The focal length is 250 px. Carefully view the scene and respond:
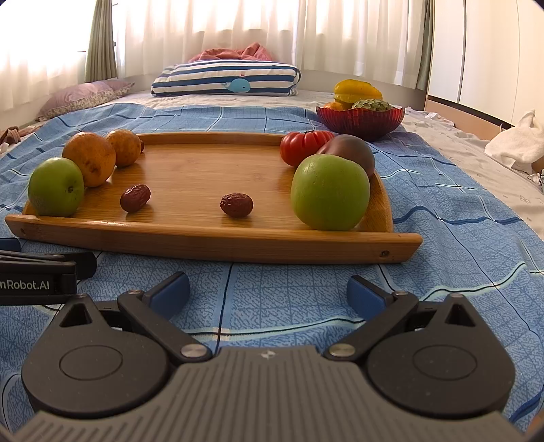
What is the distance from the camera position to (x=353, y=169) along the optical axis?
170mm

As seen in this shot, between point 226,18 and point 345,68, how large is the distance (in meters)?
0.883

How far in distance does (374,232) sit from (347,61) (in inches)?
66.64

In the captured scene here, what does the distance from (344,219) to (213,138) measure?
273 mm

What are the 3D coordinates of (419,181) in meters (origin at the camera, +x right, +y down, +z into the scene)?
(0.203, -0.048, 0.299)

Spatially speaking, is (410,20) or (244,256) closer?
(244,256)

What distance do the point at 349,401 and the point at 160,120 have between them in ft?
2.059

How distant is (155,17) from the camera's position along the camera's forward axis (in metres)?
1.234

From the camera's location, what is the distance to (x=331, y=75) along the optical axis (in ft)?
4.884

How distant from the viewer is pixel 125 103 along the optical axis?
59.0cm

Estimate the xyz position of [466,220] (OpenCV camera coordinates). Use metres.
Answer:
(0.237, 0.004, 0.238)

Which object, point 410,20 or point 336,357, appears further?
point 410,20

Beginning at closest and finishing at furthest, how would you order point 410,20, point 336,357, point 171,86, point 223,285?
point 336,357 → point 223,285 → point 171,86 → point 410,20

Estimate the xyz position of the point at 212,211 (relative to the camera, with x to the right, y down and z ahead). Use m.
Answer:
(-0.049, -0.004, 0.214)

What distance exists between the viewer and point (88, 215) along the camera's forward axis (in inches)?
7.73

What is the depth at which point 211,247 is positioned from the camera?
16.4cm

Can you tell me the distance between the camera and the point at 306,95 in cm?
122.8

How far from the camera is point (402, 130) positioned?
1.939 ft

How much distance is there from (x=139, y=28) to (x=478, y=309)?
6.946 ft

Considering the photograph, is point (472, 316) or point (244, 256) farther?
point (244, 256)

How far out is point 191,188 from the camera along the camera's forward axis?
0.248 metres

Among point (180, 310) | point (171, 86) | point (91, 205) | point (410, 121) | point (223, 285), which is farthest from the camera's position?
point (171, 86)

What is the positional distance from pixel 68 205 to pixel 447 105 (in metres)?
1.678
